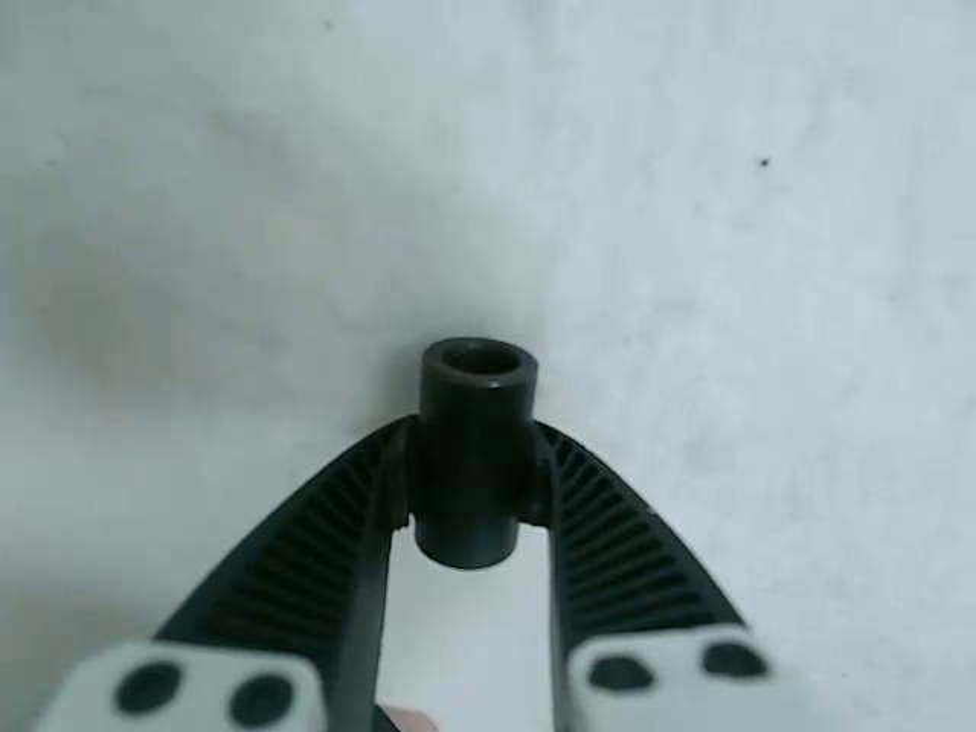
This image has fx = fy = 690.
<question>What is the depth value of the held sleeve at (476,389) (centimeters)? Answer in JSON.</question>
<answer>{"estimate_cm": 11.4}</answer>
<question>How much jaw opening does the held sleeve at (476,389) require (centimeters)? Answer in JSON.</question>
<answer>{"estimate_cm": 2.2}</answer>
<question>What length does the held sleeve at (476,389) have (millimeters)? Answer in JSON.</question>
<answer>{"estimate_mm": 43}</answer>
